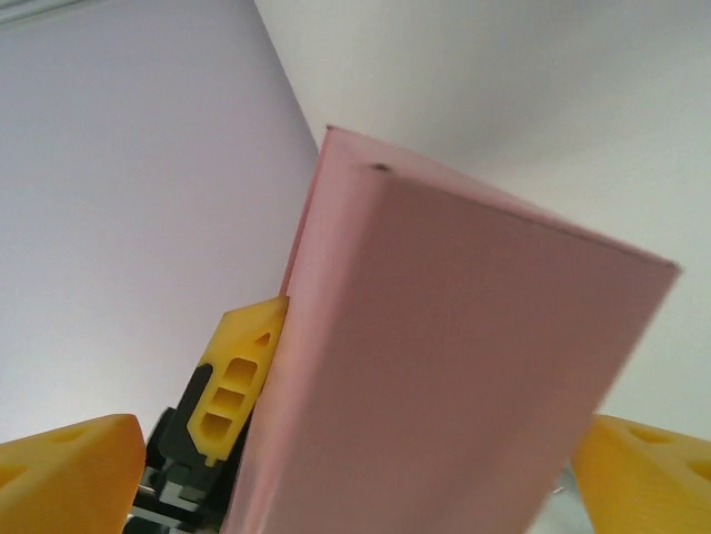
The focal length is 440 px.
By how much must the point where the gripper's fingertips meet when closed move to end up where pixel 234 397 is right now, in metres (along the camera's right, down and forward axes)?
(-0.050, 0.016, 0.078)

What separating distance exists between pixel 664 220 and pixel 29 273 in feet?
2.735

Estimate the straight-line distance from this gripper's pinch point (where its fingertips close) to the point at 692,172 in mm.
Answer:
183

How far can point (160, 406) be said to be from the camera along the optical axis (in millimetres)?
757

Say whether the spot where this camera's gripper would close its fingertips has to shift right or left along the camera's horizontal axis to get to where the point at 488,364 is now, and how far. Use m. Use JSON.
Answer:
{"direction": "right", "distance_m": 0.020}

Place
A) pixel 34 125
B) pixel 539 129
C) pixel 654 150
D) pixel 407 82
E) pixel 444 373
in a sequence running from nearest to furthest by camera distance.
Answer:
pixel 444 373, pixel 654 150, pixel 539 129, pixel 407 82, pixel 34 125

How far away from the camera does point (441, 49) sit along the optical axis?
30.6cm

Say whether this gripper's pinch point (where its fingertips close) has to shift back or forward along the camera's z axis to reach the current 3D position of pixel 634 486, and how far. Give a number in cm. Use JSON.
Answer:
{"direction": "back", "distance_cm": 1.9}

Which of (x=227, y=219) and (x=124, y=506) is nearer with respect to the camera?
(x=124, y=506)

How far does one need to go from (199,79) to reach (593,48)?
68.9 cm

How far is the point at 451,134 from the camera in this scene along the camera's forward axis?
346 mm

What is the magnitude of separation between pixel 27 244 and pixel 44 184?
0.329 feet

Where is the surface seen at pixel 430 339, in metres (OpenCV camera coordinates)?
(0.011, 0.011, 0.066)

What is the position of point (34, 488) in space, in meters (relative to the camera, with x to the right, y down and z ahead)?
(-0.048, 0.033, 0.063)

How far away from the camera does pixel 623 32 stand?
183mm

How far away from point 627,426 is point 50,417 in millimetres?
874

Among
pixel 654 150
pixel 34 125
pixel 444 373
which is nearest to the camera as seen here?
pixel 444 373

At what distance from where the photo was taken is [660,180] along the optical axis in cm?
19.7

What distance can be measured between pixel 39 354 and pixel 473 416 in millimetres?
840

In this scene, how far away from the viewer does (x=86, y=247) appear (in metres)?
0.710

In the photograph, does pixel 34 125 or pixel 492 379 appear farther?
pixel 34 125

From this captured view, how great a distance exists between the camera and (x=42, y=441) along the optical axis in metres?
0.077

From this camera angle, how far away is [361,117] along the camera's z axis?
511mm

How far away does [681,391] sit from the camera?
23.9 cm

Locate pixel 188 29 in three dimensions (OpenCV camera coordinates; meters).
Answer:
(-0.284, -0.396, 0.721)

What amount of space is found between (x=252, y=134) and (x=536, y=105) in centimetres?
60.5
